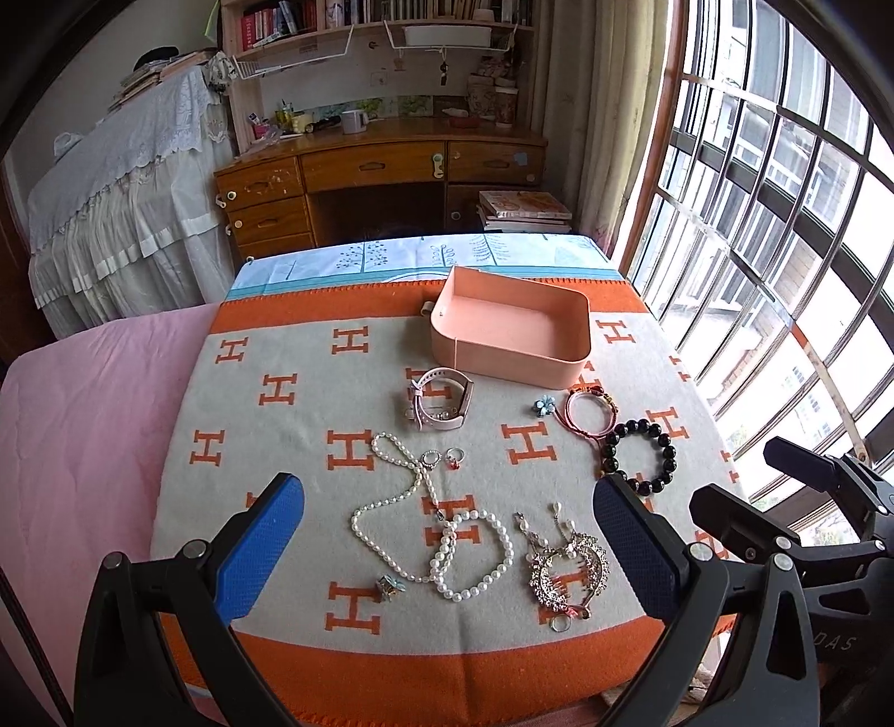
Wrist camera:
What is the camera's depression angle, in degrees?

Around 49 degrees

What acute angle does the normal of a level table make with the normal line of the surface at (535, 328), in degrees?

Around 2 degrees

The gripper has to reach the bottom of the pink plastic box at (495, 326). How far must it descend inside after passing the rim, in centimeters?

Around 4.4cm

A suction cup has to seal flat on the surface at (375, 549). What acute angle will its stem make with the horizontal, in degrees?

Around 90 degrees

